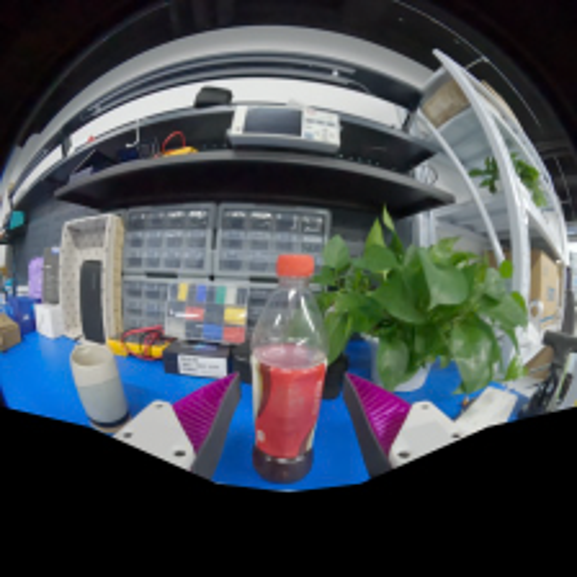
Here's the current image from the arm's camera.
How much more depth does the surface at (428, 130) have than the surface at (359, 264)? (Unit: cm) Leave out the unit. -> 25.2
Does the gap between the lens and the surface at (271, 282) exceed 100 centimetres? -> no
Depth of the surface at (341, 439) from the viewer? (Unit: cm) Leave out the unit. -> 27.0
